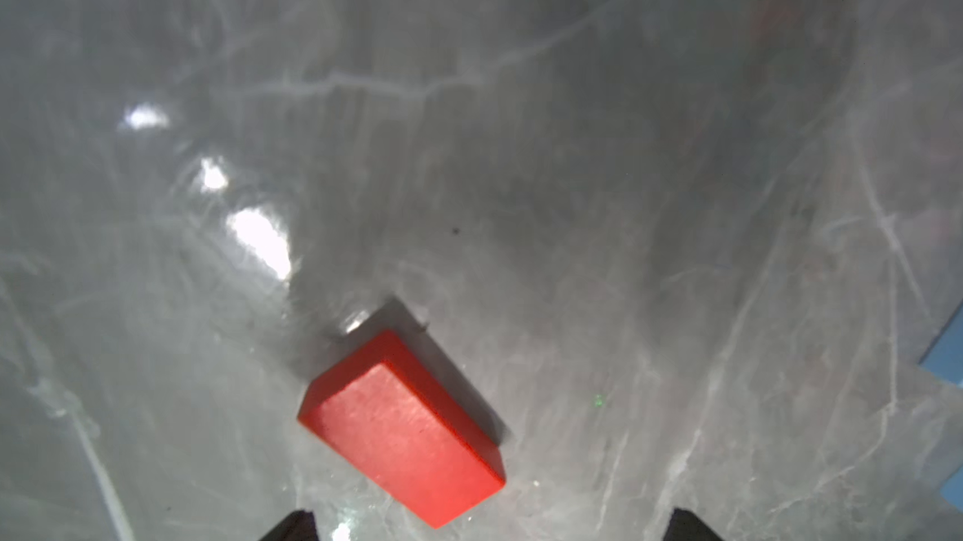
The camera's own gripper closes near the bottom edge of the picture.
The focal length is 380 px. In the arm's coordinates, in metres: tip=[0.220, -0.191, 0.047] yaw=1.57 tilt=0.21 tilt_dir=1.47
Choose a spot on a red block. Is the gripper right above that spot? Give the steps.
Red block: at (378, 408)
Spot straight below the gripper: (486, 449)
Gap right in the image: about -0.028 m
Gap up in the image: about 0.022 m
Image right, in the arm's axes = (cos(yaw), sin(yaw)) = (cos(1.57), sin(1.57)) = (0.001, 1.000)
Image up, in the arm's axes = (-sin(yaw), cos(yaw)) = (-1.000, 0.001)
Move = gap right * image right + gap up * image up = -0.028 * (0.001, 1.000) + 0.022 * (-1.000, 0.001) = (-0.022, -0.028) m
Target = tip + move = (0.220, -0.191) + (-0.022, -0.028) = (0.198, -0.219) m
Length of the move = sqrt((-0.022)^2 + (-0.028)^2) = 0.036 m
Lined up (within 0.02 m)? 0.036 >= 0.02, so no
